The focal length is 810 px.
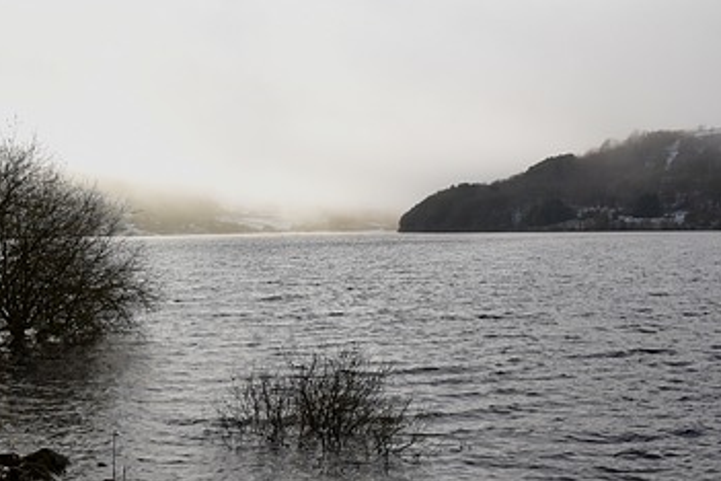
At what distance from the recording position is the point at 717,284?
230 feet

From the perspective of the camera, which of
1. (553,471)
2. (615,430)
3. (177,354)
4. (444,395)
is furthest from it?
(177,354)

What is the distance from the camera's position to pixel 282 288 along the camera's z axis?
75.5 metres

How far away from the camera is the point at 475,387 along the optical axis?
95.9 feet

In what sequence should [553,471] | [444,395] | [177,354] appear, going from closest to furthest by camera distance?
1. [553,471]
2. [444,395]
3. [177,354]

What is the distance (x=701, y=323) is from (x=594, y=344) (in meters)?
10.4

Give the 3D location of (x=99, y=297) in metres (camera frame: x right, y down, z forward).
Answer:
(-12.64, 2.75, 38.77)

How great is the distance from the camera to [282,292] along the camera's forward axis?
7089 cm

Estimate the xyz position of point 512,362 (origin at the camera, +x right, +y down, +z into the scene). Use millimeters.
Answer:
(6245, 5061, 34116)

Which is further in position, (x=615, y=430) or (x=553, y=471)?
(x=615, y=430)

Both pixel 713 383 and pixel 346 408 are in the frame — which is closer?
pixel 346 408

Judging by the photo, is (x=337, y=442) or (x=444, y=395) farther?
(x=444, y=395)

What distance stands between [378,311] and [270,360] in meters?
21.0

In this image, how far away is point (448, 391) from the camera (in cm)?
2853

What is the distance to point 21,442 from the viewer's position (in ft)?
69.5

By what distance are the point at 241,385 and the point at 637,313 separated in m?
30.9

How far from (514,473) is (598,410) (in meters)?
7.53

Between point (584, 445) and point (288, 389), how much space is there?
8296 mm

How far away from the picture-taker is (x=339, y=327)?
46.2 meters

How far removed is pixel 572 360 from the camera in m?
34.7

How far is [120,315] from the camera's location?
41.5 metres

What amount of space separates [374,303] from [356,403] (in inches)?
1522

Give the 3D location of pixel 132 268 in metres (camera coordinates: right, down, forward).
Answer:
(-12.08, 1.48, 42.45)
